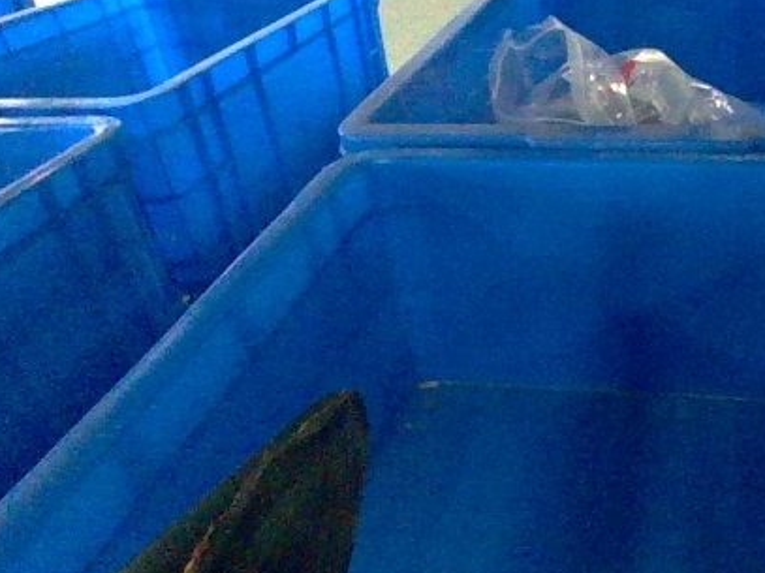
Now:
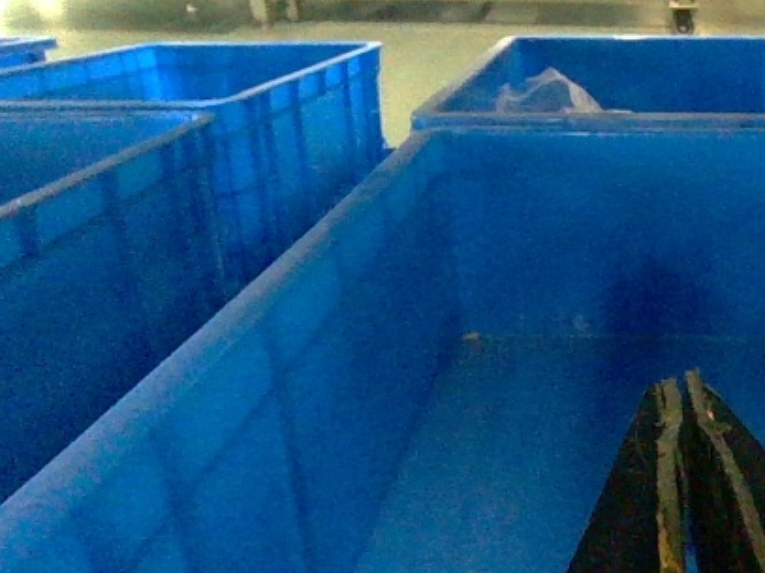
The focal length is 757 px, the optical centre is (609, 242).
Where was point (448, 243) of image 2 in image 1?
[384, 293]
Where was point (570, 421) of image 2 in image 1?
[520, 529]
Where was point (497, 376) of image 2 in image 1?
[447, 450]
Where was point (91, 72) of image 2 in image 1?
[62, 21]
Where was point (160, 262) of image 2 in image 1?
[56, 319]
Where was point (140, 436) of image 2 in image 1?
out of view
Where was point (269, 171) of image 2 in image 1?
[224, 161]
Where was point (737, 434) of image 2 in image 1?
on the gripper
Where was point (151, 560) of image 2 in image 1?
out of view
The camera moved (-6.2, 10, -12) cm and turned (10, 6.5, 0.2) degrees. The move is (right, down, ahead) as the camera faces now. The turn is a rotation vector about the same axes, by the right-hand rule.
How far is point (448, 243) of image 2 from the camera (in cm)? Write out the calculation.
Same point in image 1: (384, 293)
Lens distortion: small
Without the rotation = (384, 293) rotated by (-10, -6.5, -0.2) degrees = (279, 435)
Parallax in y = 435 - 243 = 192 px
Pixels from centre = 435 - 242 = 193 px
Depth = (focal length · move down - pixels from centre · move ahead) / parallax = (757 · 10 - 193 · (-12)) / 192 = (7570 - (-2316)) / 192 = 9886 / 192 = 51.5 cm
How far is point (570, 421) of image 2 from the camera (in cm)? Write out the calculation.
Same point in image 1: (520, 529)
Lens distortion: small
Without the rotation = (520, 529) rotated by (-10, -6.5, -0.2) degrees = (420, 702)
Parallax in y = 702 - 421 = 281 px
Pixels from centre = 702 - 242 = 460 px
Depth = (focal length · move down - pixels from centre · move ahead) / parallax = (757 · 10 - 460 · (-12)) / 281 = (7570 - (-5520)) / 281 = 13090 / 281 = 46.6 cm
